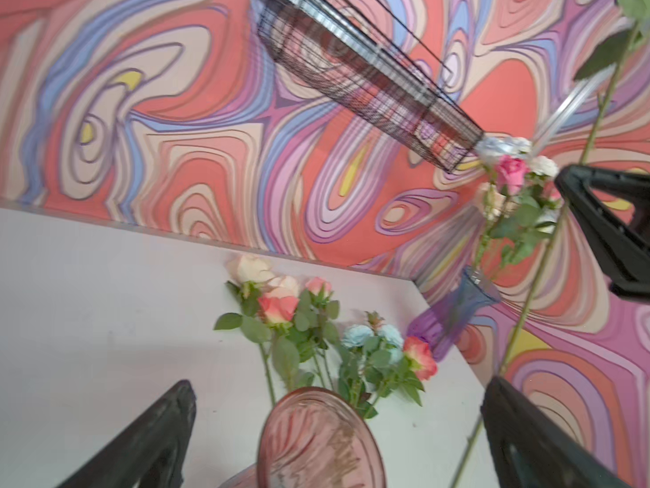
### Tell me how to nudge the arm so it's aiming right at the vase near (317, 450). Use inches.
Left 0.5 inches, down 6.6 inches

### Along the gripper's pointing direction, would the vase near (317, 450) lie beyond a 2 inches advance?
Yes

